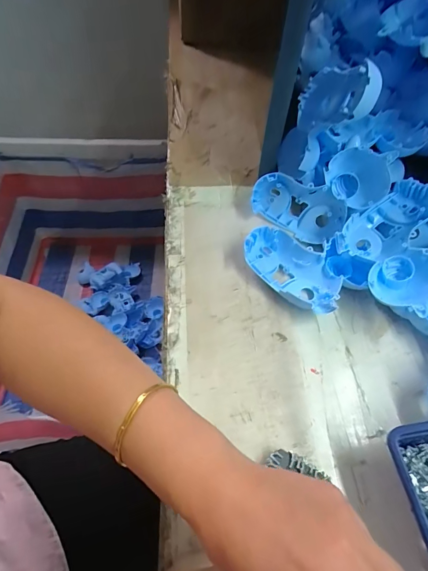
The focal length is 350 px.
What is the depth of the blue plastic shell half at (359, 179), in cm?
40.1
